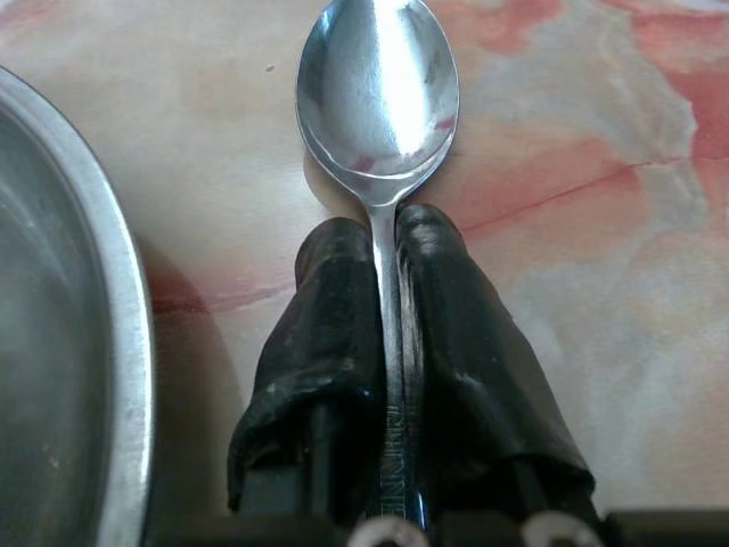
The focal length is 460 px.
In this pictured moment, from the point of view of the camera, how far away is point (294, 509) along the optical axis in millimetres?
63

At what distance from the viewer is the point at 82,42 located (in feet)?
0.44

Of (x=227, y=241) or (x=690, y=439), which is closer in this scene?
(x=690, y=439)

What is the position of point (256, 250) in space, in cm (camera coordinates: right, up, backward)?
(-2.4, 0.4, -10.4)

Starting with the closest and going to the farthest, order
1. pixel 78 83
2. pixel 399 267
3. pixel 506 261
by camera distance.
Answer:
pixel 399 267 → pixel 506 261 → pixel 78 83

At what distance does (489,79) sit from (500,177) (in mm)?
36

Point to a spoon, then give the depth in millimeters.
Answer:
(378, 91), 106 millimeters

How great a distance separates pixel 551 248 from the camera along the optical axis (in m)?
0.10

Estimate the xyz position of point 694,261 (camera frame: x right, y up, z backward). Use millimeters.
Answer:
(75, 2, -103)

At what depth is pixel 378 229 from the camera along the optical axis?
9.9cm

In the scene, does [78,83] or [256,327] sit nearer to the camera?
[256,327]

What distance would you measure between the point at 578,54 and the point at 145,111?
0.409ft

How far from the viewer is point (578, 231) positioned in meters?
0.11

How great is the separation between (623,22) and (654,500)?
13.1 centimetres

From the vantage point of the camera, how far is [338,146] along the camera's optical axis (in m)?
0.10

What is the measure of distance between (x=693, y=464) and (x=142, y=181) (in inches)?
5.18

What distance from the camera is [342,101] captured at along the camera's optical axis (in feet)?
0.35

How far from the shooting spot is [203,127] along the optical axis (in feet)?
0.40
